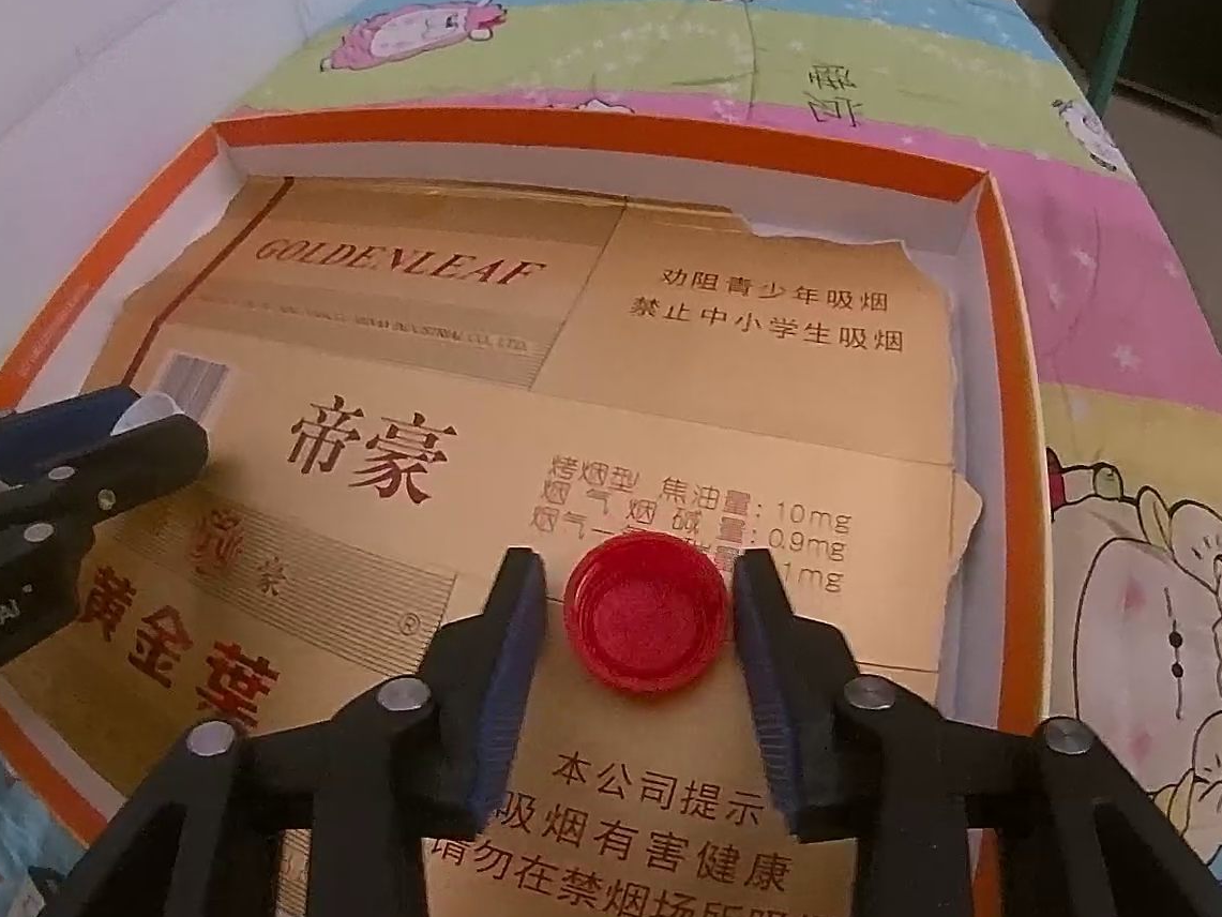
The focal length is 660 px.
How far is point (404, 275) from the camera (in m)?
0.194
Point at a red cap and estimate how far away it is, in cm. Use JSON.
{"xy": [646, 602], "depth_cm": 11.6}
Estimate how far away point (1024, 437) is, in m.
0.120
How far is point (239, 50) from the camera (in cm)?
32.7
